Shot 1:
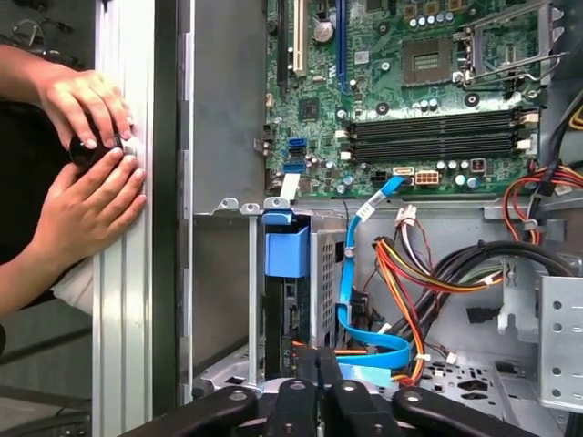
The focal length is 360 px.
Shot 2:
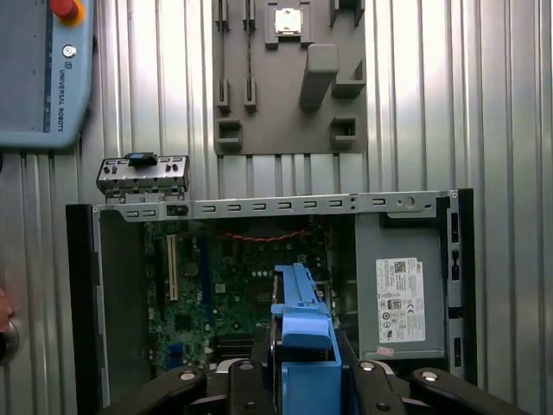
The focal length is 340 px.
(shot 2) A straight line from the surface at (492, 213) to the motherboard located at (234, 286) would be 36.7 cm long.
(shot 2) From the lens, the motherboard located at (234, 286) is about 45.5 cm away.
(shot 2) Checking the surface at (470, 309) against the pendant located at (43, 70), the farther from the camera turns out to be the pendant located at (43, 70).
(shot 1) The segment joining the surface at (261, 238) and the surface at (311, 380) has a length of 11.3 cm.
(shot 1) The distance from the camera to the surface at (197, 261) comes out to 27.1 cm.
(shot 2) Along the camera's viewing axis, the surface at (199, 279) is 45.5 cm out.
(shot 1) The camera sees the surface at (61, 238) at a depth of 44.8 cm.
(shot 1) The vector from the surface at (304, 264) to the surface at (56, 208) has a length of 36.6 cm.
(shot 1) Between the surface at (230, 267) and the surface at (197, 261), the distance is 5.0 cm.
